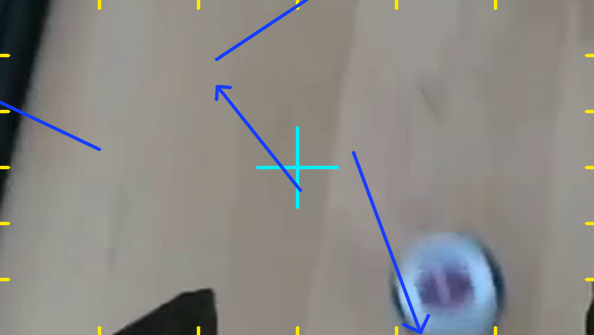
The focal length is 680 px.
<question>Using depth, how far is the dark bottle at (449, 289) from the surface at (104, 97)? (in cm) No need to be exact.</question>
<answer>Roughly 21 cm</answer>
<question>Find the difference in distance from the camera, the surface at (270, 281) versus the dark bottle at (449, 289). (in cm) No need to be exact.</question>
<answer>Roughly 11 cm</answer>
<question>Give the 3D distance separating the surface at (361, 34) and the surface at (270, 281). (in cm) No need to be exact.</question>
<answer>Roughly 11 cm</answer>
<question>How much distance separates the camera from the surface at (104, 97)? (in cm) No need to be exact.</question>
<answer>Roughly 33 cm</answer>
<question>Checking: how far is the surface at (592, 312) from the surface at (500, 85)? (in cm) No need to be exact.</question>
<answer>Roughly 19 cm</answer>
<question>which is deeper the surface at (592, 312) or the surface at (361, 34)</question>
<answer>The surface at (361, 34)</answer>
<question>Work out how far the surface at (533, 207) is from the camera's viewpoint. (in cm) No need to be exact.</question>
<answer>Roughly 27 cm</answer>
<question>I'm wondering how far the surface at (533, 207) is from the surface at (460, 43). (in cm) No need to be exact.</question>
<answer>Roughly 8 cm</answer>
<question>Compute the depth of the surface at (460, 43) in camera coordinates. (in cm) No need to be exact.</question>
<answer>Roughly 29 cm</answer>
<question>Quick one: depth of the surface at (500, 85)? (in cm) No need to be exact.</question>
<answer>Roughly 28 cm</answer>
